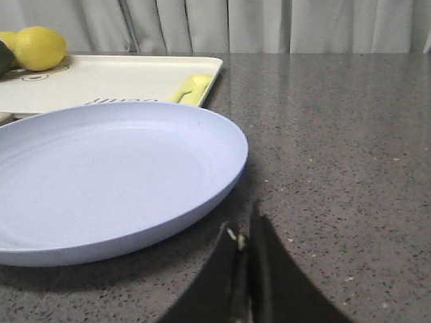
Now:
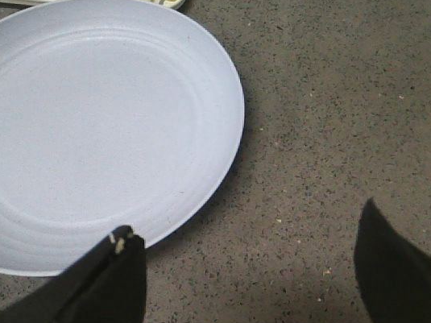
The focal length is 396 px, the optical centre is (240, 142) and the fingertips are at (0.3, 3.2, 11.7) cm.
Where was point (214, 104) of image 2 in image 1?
[221, 161]
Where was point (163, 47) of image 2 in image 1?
[177, 134]
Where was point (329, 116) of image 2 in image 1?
[331, 172]
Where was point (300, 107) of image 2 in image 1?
[302, 167]
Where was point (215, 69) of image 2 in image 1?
[223, 139]
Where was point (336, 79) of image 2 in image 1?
[332, 151]
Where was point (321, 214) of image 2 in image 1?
[334, 235]
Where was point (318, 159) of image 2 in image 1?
[325, 198]
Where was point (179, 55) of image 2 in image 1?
[190, 137]
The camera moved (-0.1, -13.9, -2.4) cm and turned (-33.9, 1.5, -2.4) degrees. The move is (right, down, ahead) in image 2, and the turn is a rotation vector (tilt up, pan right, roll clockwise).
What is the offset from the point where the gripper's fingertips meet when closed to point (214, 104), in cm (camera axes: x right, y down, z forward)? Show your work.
In image 1: (221, 161)
Lens distortion: small
Without the rotation = (221, 161) rotated by (33.9, -1.5, 2.4) degrees = (211, -99)
Disparity in y = -99 - 104 = -203 px
Pixels from centre = -99 - 142 = -241 px
Depth = (focal length × move down - pixels from centre × move ahead) / disparity = (396 × (-13.9) - (-241) × (-2.4)) / (-203) = (-5504.4 - 578.4) / (-203) = -6082.8 / (-203) = 30.0 cm
Right of the camera = (x - centre x) × depth / focal length = (214 - 240) × 30.0 / 396 = -2.0 cm
Down from the camera = (y - centre y) × depth / focal length = (104 - 142) × 30.0 / 396 = -2.9 cm
Offset = (right, down, depth) - fingertips = (-2.0, -2.9, 30.0) - (0.3, 3.2, 11.7) = (-2.3, -6.1, 18.3) cm
Between the fingers? no
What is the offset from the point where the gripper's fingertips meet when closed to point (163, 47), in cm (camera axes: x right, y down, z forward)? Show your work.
In image 1: (177, 134)
Lens distortion: small
Without the rotation = (177, 134) rotated by (33.9, -1.5, 2.4) degrees = (157, -141)
Disparity in y = -141 - 47 = -188 px
Pixels from centre = -141 - 142 = -283 px
Depth = (focal length × move down - pixels from centre × move ahead) / disparity = (396 × (-13.9) - (-283) × (-2.4)) / (-188) = (-5504.4 - 679.2) / (-188) = -6183.6 / (-188) = 32.9 cm
Right of the camera = (x - centre x) × depth / focal length = (163 - 240) × 32.9 / 396 = -6.4 cm
Down from the camera = (y - centre y) × depth / focal length = (47 - 142) × 32.9 / 396 = -7.9 cm
Offset = (right, down, depth) - fingertips = (-6.4, -7.9, 32.9) - (0.3, 3.2, 11.7) = (-6.7, -11.1, 21.2) cm
Between the fingers? no
